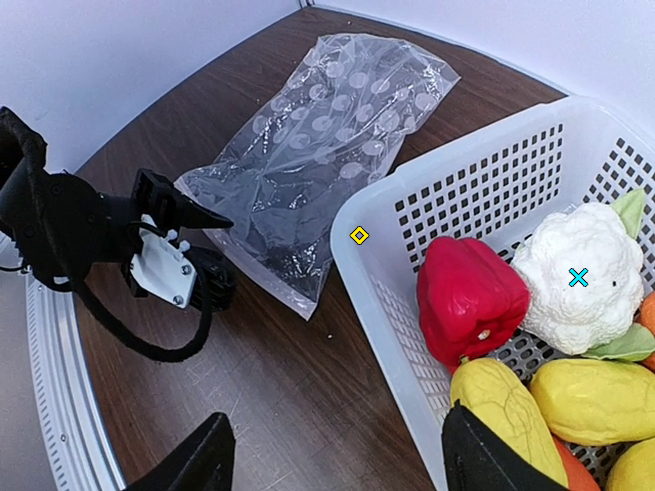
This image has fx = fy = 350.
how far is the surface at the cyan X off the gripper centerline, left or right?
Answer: Right 15.8 centimeters
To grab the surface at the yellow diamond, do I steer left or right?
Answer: Right
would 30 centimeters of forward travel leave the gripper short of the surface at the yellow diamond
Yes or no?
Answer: No
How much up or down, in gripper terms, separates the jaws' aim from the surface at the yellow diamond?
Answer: Up 0.4 centimeters
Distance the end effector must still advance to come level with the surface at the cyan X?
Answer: ~10.0 centimeters
